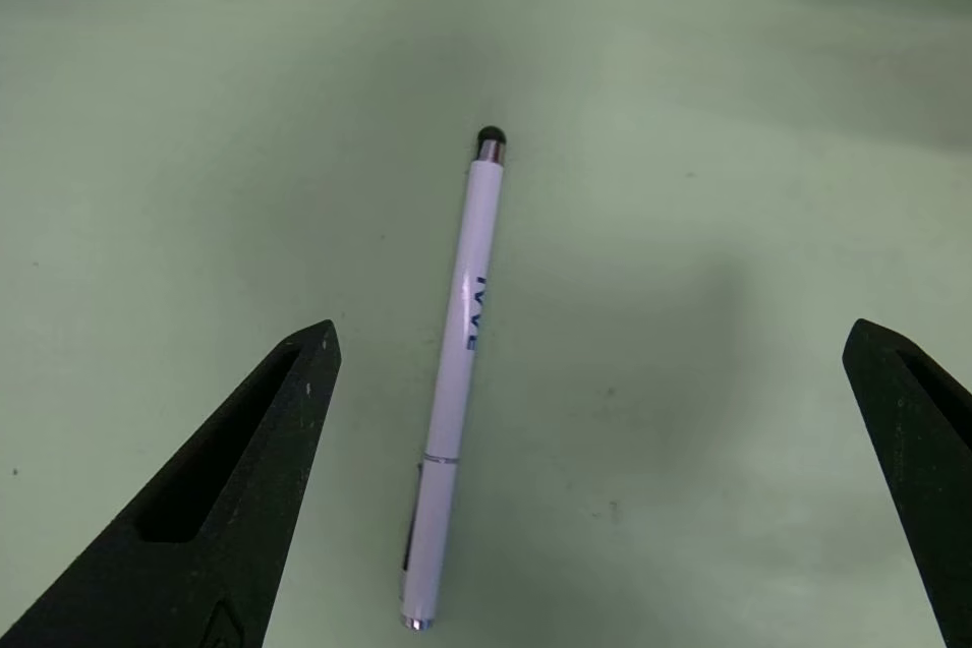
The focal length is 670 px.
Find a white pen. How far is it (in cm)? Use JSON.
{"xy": [430, 520], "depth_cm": 18.9}
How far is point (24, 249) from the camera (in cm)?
21.0
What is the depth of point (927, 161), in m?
0.189
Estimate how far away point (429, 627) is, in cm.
19.2
